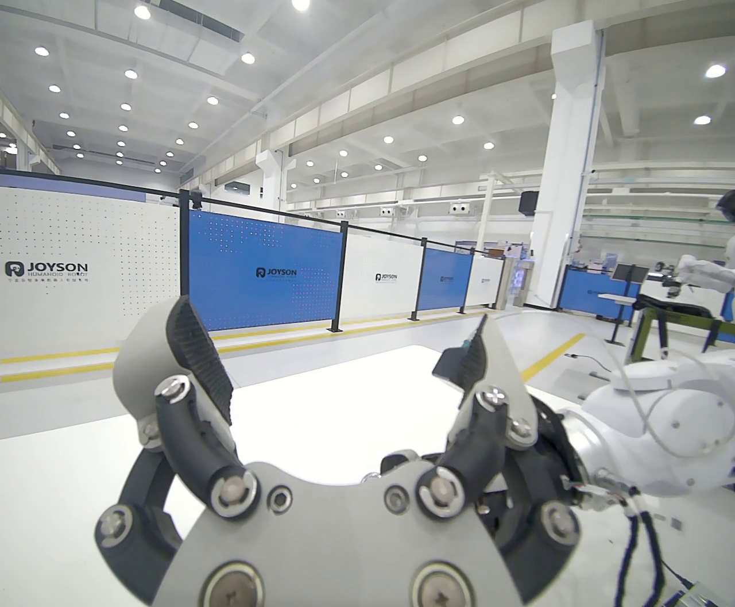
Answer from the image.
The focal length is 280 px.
Q1. What depth would a depth sensor at the camera report for the spot at pixel 248,335?
A1. 2.44 metres

Q2. What's the range from the camera to the spot at pixel 608,221?
A2. 5.55 metres

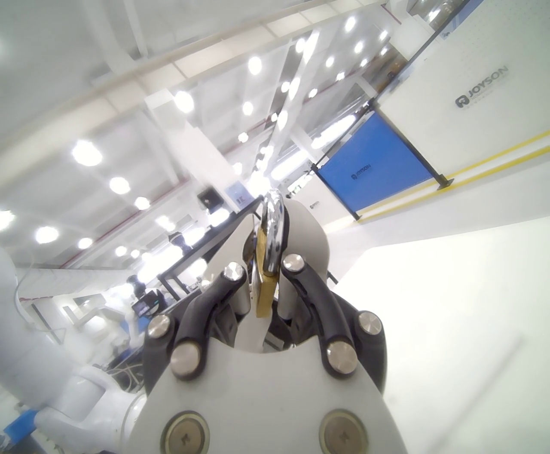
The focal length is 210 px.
Q3. What depth would a depth sensor at the camera report for the spot at pixel 131,187?
A3. 4.18 metres

Q4. What's the range from the camera to the spot at pixel 441,320?
A4. 0.30 metres

